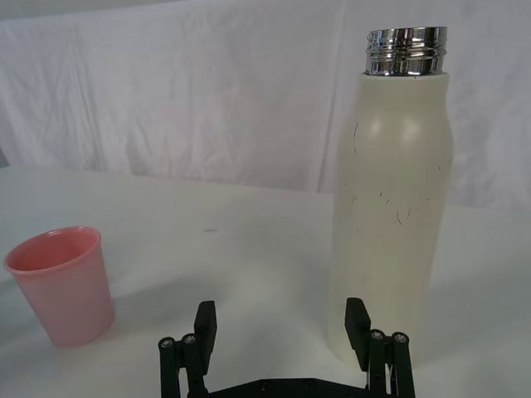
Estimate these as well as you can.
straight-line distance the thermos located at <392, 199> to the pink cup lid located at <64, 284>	24.1 centimetres
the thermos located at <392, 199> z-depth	18.1 centimetres
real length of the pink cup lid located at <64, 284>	10.0 centimetres
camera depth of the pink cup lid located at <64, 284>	24.5 centimetres
